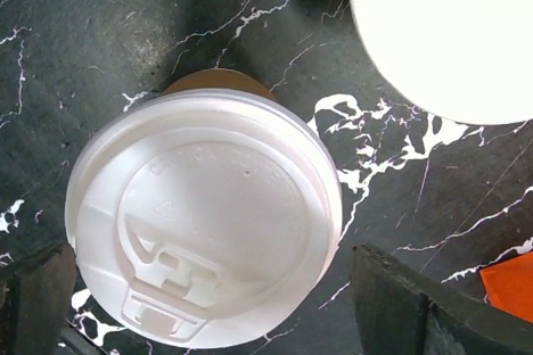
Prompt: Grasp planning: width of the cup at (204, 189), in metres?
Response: 0.087

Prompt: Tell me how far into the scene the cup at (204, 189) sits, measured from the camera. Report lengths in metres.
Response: 0.146

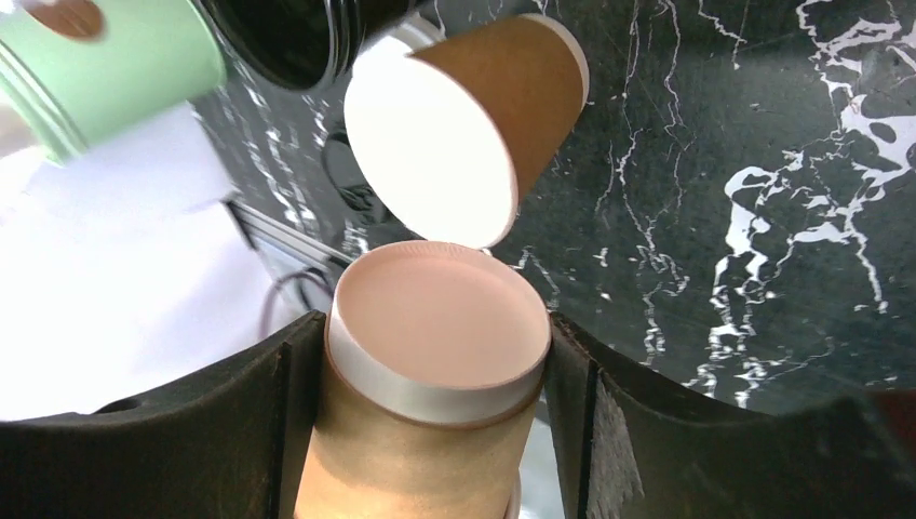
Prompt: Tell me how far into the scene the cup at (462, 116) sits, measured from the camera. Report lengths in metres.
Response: 0.163

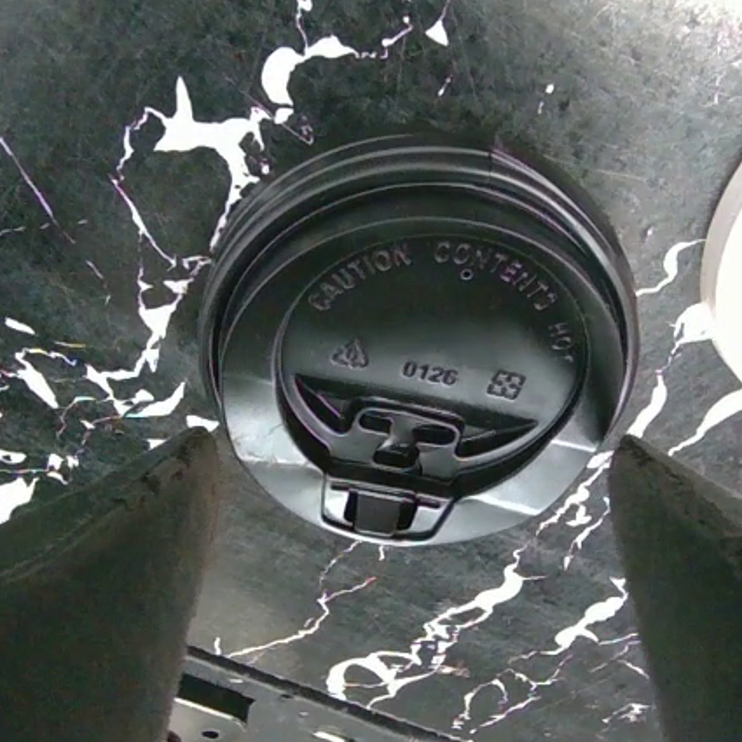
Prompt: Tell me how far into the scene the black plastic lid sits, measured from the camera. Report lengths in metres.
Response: 0.144

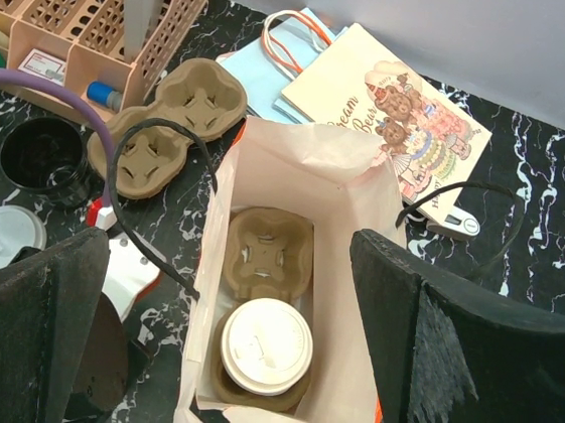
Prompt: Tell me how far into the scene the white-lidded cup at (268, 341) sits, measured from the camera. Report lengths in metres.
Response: 0.418

